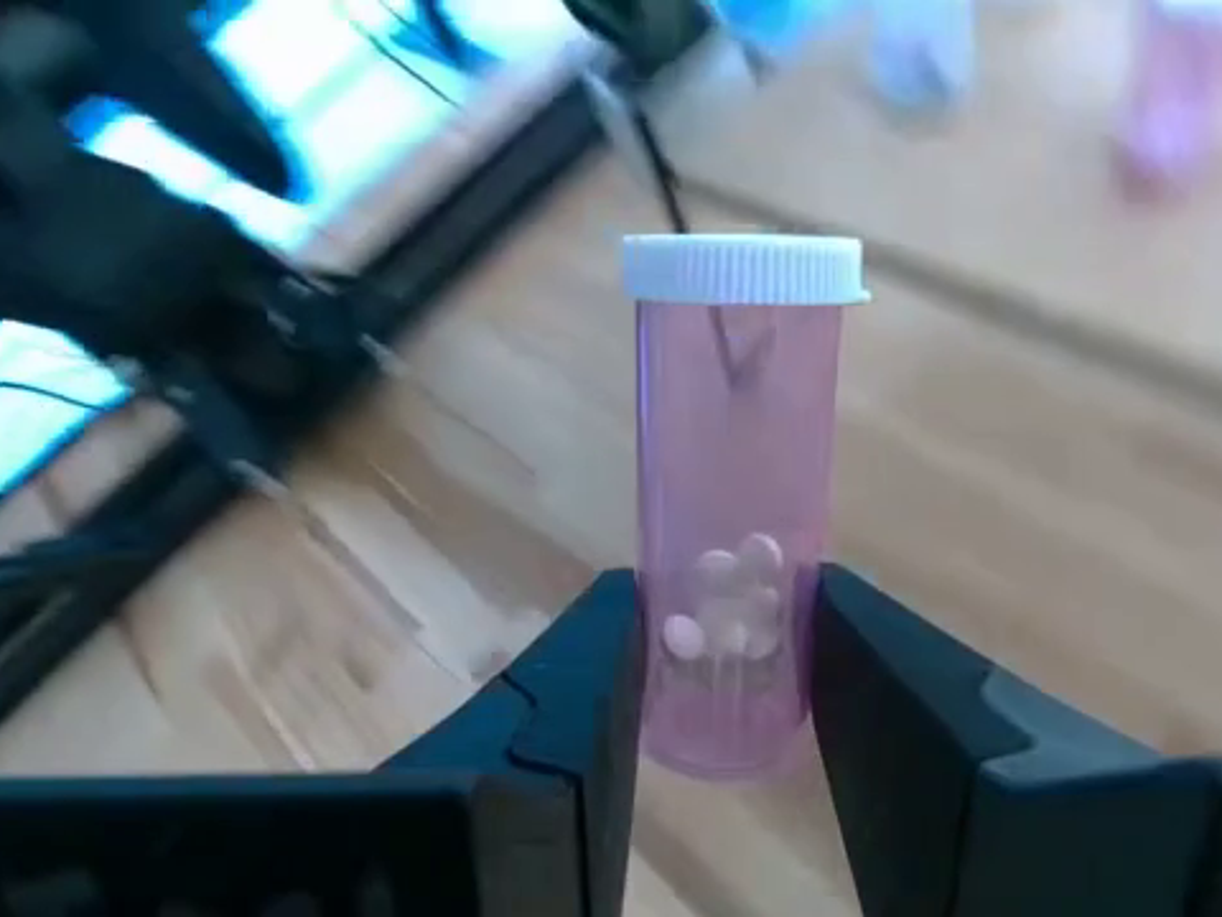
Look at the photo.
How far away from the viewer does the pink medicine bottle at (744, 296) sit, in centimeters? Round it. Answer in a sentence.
The distance from the camera to the pink medicine bottle at (744, 296) is 9 centimeters.
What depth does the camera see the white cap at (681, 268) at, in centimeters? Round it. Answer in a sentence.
Looking through the camera, the white cap at (681, 268) is about 9 centimeters away.
